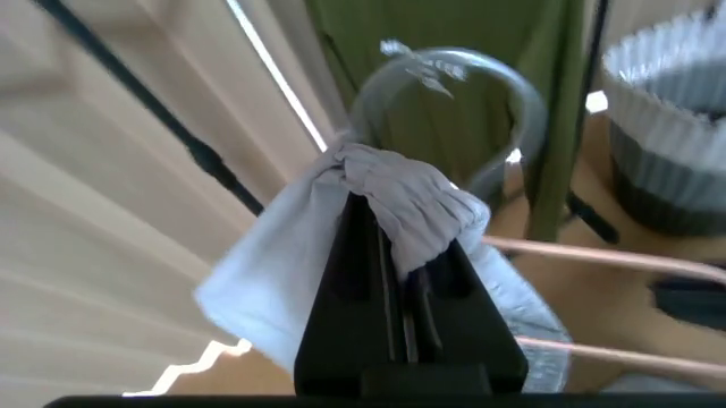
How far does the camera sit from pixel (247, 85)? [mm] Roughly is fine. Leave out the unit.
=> 672
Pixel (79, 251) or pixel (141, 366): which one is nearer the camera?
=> pixel (79, 251)
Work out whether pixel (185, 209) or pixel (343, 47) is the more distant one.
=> pixel (185, 209)
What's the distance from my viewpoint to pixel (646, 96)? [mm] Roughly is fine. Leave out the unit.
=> 745
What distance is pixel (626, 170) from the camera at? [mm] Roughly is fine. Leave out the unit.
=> 934
